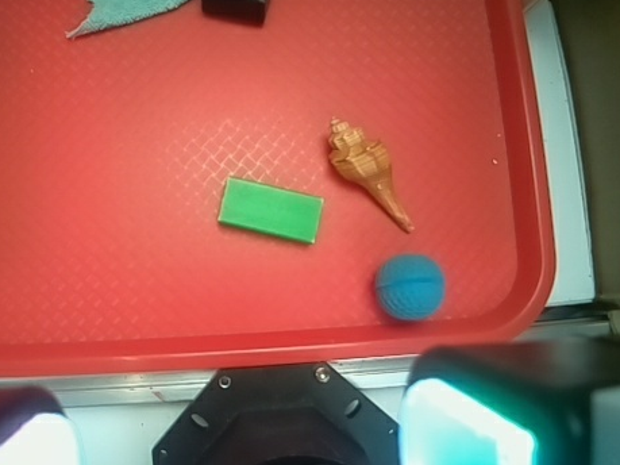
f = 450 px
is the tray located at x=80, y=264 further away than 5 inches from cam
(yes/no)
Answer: yes
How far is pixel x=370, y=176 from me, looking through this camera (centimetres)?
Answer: Around 27.8 centimetres.
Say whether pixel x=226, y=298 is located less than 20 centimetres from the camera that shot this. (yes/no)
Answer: no
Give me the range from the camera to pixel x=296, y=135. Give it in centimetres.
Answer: 29.4 centimetres.
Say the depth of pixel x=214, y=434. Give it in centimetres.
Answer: The camera is 24.8 centimetres from pixel x=214, y=434.
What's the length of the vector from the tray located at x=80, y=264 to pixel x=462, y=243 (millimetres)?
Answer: Just about 246 millimetres.
